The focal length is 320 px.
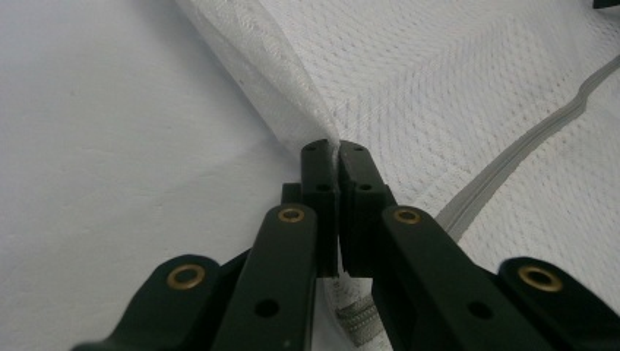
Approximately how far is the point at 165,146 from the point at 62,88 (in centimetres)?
3.6

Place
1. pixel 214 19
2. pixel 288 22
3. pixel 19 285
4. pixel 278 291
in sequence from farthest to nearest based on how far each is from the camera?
pixel 288 22 > pixel 214 19 > pixel 19 285 > pixel 278 291

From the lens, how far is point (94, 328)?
0.081 m

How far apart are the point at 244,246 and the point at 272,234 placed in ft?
0.124

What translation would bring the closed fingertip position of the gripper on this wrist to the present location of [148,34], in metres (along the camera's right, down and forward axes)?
(-0.069, -0.054, 0.004)

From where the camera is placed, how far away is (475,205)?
15.0 cm

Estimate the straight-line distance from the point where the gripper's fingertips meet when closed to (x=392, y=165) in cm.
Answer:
3.7

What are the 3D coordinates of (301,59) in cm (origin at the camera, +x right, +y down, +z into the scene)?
(-0.4, -5.1, 13.8)

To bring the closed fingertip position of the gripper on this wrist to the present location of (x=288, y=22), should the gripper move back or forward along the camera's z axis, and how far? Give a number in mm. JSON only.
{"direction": "forward", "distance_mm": 31}

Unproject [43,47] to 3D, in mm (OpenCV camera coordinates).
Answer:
(-85, -41, 101)

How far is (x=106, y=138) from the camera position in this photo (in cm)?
9.8

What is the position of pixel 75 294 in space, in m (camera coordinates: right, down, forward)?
(-0.061, 0.031, 0.082)

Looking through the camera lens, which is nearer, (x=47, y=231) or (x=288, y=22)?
(x=47, y=231)

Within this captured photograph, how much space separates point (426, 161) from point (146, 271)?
119 mm

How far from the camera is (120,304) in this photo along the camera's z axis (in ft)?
0.279

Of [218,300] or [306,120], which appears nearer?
[218,300]

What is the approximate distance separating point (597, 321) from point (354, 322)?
0.190 ft

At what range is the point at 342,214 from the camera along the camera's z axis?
0.290 feet

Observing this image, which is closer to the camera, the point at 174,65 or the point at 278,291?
the point at 278,291

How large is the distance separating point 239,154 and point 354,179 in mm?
48

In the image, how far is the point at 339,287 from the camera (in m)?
0.096

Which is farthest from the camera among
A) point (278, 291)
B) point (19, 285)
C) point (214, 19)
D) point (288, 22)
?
point (288, 22)

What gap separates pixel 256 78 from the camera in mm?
110

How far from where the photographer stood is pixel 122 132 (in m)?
0.101

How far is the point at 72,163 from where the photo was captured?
0.303 feet

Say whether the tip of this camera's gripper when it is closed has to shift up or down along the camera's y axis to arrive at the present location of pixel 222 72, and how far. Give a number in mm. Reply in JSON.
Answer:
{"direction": "up", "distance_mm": 38}
